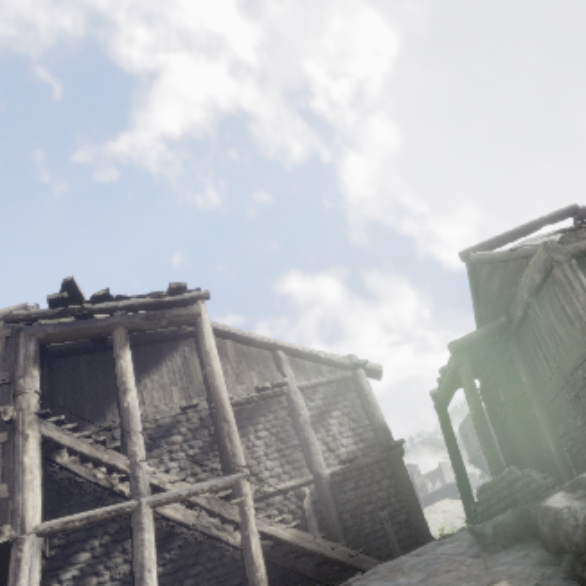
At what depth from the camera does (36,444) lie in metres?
15.6

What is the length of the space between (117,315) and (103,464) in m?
4.04

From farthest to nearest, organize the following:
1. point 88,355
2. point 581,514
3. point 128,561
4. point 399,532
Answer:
point 88,355
point 399,532
point 128,561
point 581,514

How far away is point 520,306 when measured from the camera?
17.3 meters

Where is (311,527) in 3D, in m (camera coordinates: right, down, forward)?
(0.64, 5.71, 15.41)

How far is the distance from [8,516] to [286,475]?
22.9 ft

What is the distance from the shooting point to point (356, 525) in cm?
1769

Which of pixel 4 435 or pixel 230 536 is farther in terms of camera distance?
pixel 230 536

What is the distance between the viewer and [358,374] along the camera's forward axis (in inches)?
796

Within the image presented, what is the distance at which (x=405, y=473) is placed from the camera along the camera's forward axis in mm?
18604

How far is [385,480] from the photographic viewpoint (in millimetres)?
18508

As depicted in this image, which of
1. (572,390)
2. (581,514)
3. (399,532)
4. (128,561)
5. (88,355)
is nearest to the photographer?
(581,514)

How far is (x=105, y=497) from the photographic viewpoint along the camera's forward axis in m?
17.3

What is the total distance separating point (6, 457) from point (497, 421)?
1578 centimetres

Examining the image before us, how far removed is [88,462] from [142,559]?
3.90 metres

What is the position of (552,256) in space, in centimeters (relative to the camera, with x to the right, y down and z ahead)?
(704, -99, 1463)

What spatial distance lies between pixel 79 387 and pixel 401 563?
10.7m

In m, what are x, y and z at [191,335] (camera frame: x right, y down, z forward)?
(-3.15, 1.23, 20.10)

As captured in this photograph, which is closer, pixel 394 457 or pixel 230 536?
pixel 230 536

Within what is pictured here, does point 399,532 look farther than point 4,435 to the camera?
Yes

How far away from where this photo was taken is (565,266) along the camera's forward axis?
46.8 ft

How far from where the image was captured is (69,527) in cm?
1468

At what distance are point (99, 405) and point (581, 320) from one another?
13820 mm
